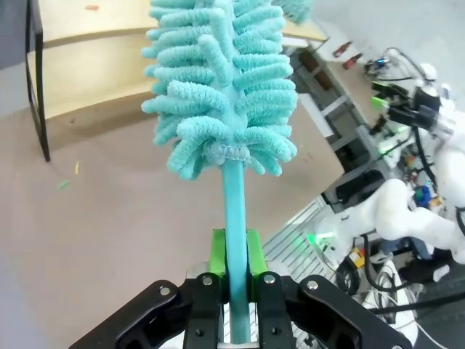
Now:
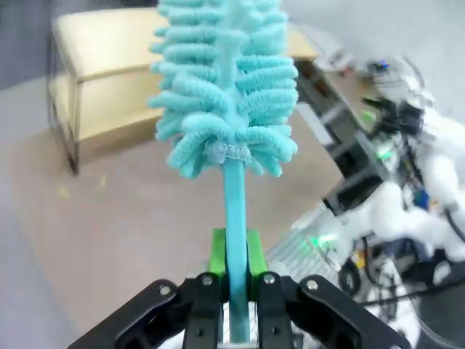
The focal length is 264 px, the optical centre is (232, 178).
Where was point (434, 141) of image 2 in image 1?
[451, 135]
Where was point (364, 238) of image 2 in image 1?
[364, 236]
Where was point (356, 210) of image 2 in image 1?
[357, 208]
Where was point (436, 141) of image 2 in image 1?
[452, 135]
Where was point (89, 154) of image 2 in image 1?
[64, 136]
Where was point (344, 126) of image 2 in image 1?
[345, 120]
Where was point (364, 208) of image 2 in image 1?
[366, 206]
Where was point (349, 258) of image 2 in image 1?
[348, 256]
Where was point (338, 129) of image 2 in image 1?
[339, 123]
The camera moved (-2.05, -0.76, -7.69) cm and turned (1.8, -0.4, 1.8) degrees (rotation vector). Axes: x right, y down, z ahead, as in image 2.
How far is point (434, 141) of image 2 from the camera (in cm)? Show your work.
In image 1: (451, 135)
Lens distortion: too large to triangulate
Depth: about 54.1 cm
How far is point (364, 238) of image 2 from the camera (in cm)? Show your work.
In image 1: (364, 236)
Lens distortion: too large to triangulate
Depth: about 101.2 cm
